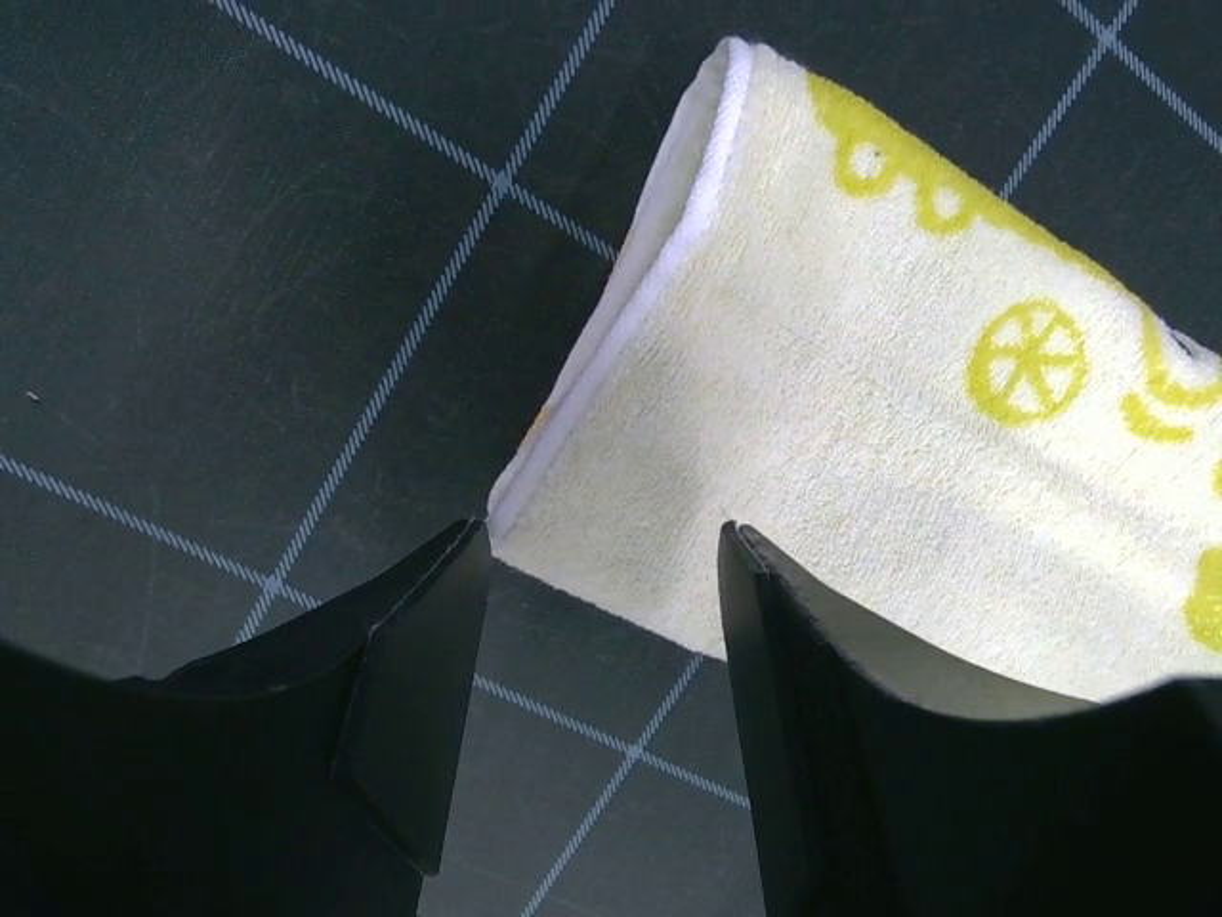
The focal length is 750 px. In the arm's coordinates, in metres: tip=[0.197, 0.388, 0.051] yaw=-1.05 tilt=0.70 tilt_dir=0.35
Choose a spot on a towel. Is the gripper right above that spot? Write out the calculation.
Towel: pixel (837, 352)
Spot straight below the gripper: (593, 531)
Offset right in the image ≈ 0.054 m
Offset up in the image ≈ 0.038 m
Image right, in the arm's axes = (cos(yaw), sin(yaw)) = (cos(-1.05), sin(-1.05)) = (0.498, -0.867)
Image up, in the arm's axes = (-sin(yaw), cos(yaw)) = (0.867, 0.498)
Move = offset right * image right + offset up * image up = 0.054 * (0.498, -0.867) + 0.038 * (0.867, 0.498) = (0.060, -0.028) m
Goal = tip + move = (0.197, 0.388) + (0.060, -0.028) = (0.257, 0.360) m
Distance to move = sqrt(0.060^2 + (-0.028)^2) = 0.066 m
Lined up (within 0.02 m)? 0.066 >= 0.02, so no
